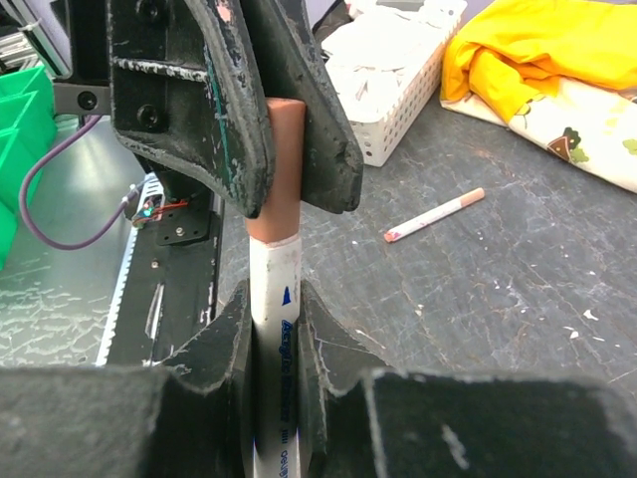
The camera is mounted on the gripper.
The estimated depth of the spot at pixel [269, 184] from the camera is 9 cm.
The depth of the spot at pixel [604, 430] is 3 cm.
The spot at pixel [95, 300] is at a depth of 50 cm.
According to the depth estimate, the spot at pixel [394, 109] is 52 cm from the camera.
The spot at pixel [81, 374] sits 3 cm from the camera.
